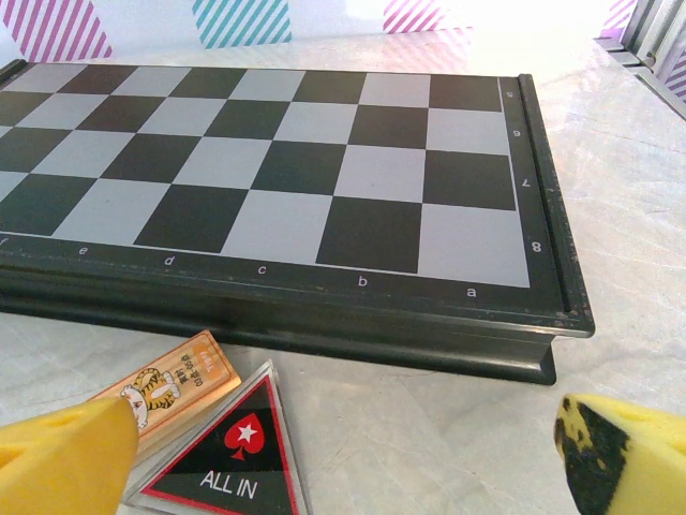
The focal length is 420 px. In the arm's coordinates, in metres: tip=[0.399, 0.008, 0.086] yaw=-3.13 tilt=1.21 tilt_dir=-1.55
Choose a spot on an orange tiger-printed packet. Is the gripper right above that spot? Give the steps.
Orange tiger-printed packet: pixel (169, 394)
Going straight down, the gripper lands at: (351, 501)
Error right in the image ≈ -0.069 m
Error up in the image ≈ 0.034 m
Image right, in the arm's axes = (cos(yaw), sin(yaw)) = (cos(-3.13), sin(-3.13)) = (-1.000, -0.012)
Image up, in the arm's axes = (-sin(yaw), cos(yaw)) = (0.012, -1.000)
Move = error right · image right + error up · image up = -0.069 · (-1.000, -0.012) + 0.034 · (0.012, -1.000) = (0.069, -0.033) m
New position = tip + move = (0.399, 0.008) + (0.069, -0.033) = (0.468, -0.025) m
Distance to move = √(0.069² + (-0.033)²) = 0.076 m
Lined up (within 0.02 m)? 0.076 ≥ 0.02, so no
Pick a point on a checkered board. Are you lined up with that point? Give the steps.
Checkered board: pixel (354, 185)
Going straight down, the gripper lands at: (351, 501)
Error right in the image ≈ 0.005 m
Error up in the image ≈ 0.119 m
Image right, in the arm's axes = (cos(yaw), sin(yaw)) = (cos(-3.13), sin(-3.13)) = (-1.000, -0.012)
Image up, in the arm's axes = (-sin(yaw), cos(yaw)) = (0.012, -1.000)
Move = error right · image right + error up · image up = 0.005 · (-1.000, -0.012) + 0.119 · (0.012, -1.000) = (-0.004, -0.119) m
New position = tip + move = (0.399, 0.008) + (-0.004, -0.119) = (0.395, -0.111) m
Distance to move = √((-0.004)² + (-0.119)²) = 0.119 m
Lined up (within 0.02 m)? 0.119 ≥ 0.02, so no
